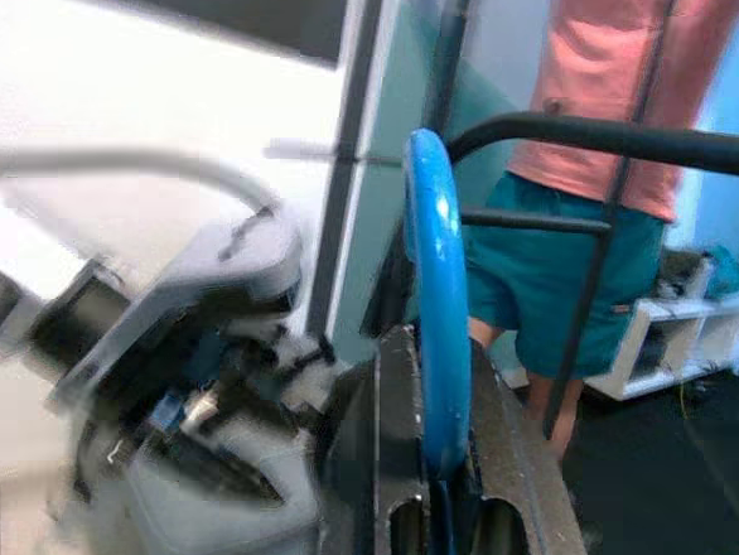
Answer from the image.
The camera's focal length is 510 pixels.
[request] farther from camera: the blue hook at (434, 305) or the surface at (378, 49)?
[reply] the surface at (378, 49)
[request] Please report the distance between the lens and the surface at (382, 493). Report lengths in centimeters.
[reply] 7 cm
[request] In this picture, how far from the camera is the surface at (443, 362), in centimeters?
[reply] 6 cm
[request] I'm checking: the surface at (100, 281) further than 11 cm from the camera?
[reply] yes
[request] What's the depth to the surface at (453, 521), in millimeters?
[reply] 69 mm
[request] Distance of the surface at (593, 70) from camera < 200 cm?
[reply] yes
